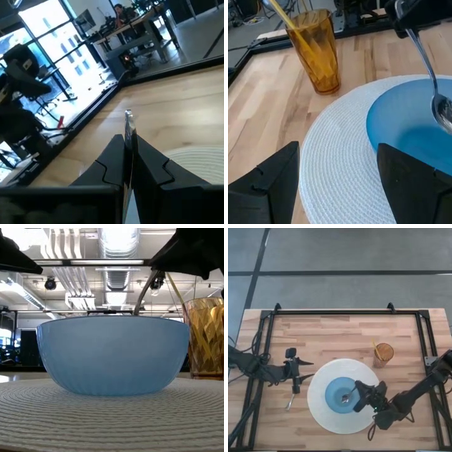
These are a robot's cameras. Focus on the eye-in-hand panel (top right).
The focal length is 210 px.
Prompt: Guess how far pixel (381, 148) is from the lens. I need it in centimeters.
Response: 10.3cm

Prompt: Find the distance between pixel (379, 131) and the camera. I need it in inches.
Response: 12.4in

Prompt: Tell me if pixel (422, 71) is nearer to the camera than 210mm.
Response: nope

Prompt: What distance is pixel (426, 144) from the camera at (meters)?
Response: 0.329m

